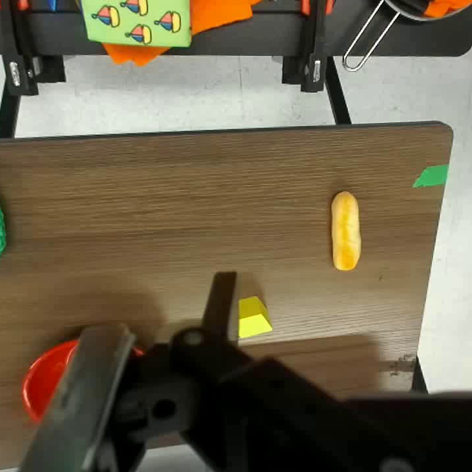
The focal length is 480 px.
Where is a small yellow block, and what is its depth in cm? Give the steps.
Pixel: (254, 322)
Endpoints: (246, 298), (256, 334)
Span in pixels = √((256 - 246)² + (334 - 298)²) = 37 px
True span ≈ 4.6 cm
Distance from the camera = focal length × true span / span in pixels = 480 × 4.6 / 37 = 59.7 cm
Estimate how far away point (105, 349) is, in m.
0.106
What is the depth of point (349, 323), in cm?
65.1
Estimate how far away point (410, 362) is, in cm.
70.5
